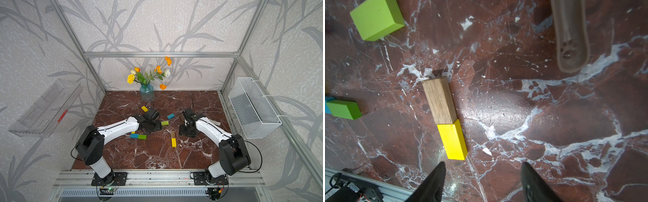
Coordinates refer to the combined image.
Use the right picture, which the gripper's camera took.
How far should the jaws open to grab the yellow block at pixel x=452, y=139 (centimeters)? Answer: 3 cm
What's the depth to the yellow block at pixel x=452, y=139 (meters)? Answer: 0.17 m
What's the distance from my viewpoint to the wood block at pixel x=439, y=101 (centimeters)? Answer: 15 cm
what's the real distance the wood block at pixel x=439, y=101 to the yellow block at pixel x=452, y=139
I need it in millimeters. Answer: 56 mm
